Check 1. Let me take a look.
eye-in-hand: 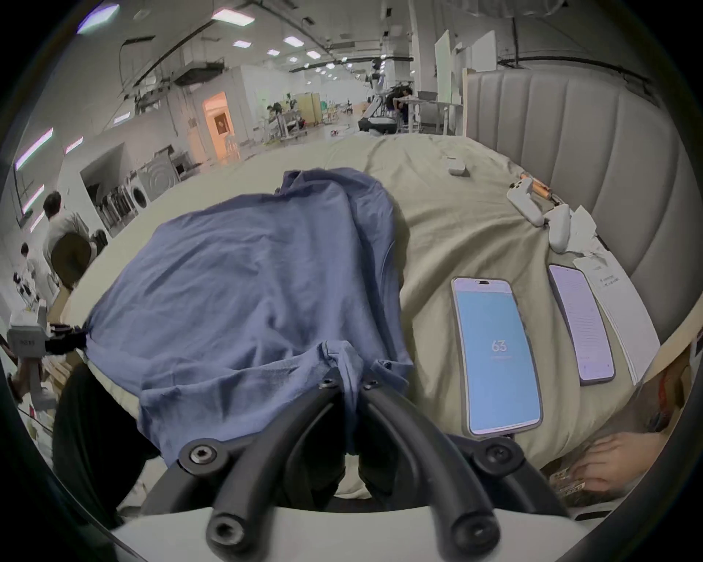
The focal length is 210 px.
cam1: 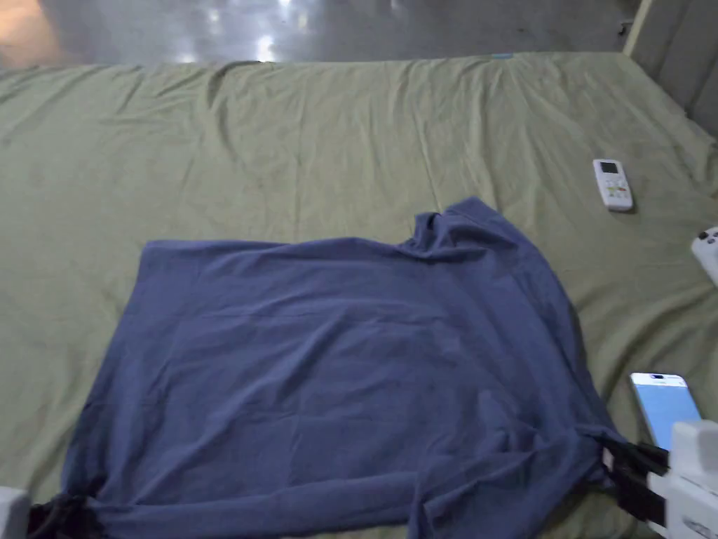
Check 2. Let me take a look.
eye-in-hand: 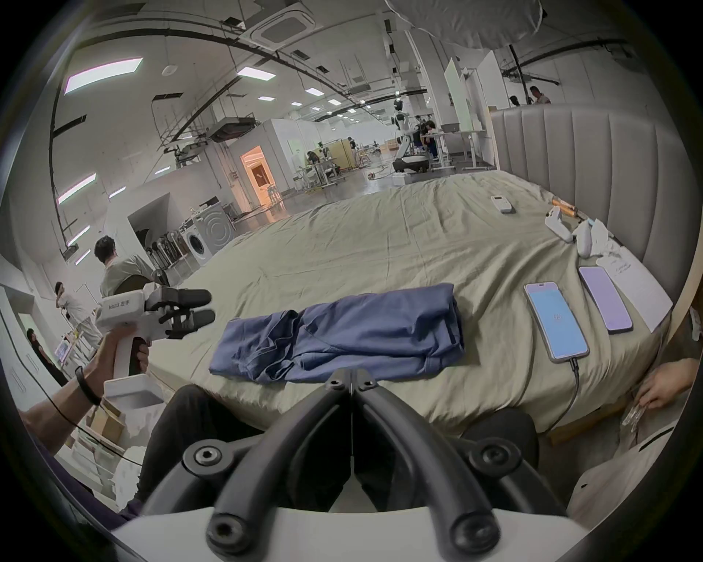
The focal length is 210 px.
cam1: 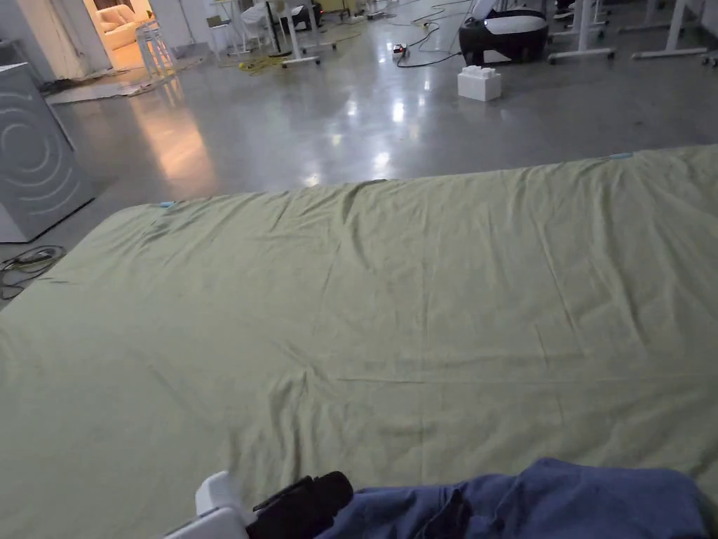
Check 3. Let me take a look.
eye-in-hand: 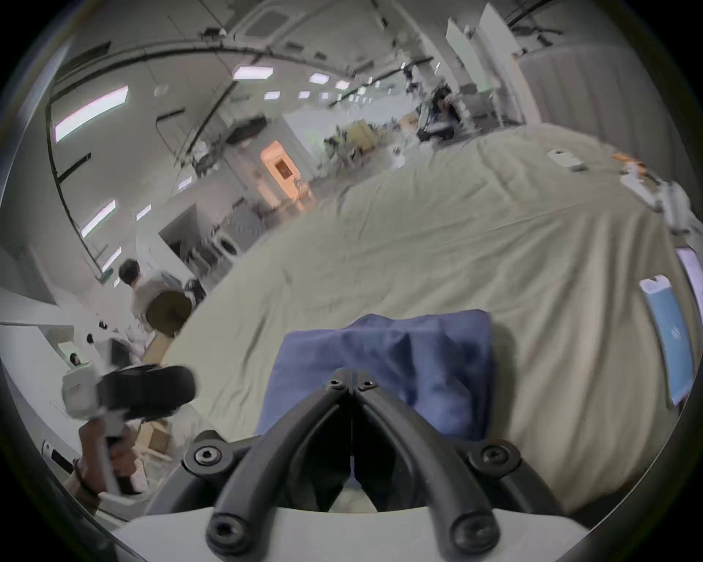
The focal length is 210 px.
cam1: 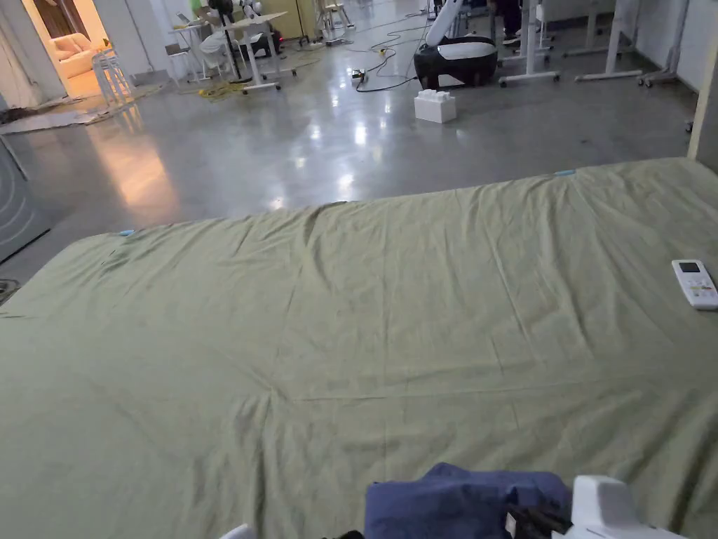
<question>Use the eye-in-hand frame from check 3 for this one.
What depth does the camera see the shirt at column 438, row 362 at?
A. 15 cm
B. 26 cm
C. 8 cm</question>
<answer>A</answer>
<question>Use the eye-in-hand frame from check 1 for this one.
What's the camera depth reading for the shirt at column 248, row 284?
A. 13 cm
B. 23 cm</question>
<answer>B</answer>
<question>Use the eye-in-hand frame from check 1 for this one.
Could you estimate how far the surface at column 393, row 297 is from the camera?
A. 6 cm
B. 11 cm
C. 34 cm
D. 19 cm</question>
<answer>D</answer>
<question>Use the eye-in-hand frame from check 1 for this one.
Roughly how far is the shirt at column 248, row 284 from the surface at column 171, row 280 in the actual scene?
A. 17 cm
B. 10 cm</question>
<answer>A</answer>
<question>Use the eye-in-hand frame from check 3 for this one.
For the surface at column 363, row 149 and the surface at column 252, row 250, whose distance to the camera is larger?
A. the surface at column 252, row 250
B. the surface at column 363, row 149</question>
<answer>B</answer>
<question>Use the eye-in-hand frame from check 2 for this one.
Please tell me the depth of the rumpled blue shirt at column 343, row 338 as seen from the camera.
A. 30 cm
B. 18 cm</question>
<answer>A</answer>
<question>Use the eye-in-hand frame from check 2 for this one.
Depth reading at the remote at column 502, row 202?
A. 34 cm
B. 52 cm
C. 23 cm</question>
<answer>B</answer>
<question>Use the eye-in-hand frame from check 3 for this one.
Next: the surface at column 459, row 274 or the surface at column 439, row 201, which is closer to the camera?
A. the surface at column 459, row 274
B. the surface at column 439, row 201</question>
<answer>A</answer>
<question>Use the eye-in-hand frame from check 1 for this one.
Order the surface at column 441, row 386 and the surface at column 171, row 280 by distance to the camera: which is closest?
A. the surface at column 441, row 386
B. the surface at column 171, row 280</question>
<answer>A</answer>
